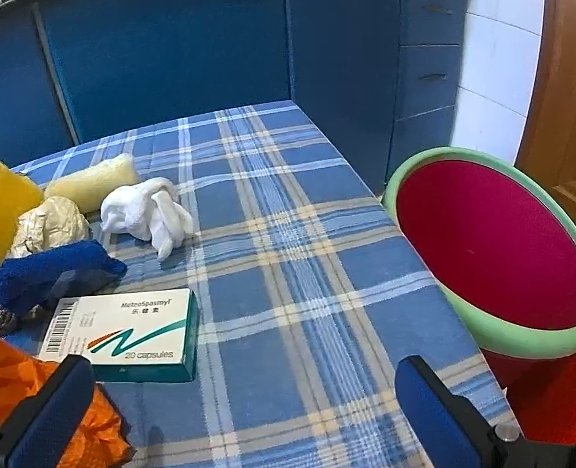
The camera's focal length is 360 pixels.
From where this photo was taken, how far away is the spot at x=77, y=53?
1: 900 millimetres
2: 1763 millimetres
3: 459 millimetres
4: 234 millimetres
3
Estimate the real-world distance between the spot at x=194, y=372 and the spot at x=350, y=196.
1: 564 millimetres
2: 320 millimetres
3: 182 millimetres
3
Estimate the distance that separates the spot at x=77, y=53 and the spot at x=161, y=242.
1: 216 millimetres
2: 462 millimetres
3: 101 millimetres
2
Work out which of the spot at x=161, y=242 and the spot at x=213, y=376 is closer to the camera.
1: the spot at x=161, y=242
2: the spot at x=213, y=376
2
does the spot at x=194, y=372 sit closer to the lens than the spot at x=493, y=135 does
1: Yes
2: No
1
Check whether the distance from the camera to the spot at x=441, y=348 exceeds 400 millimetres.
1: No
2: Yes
1
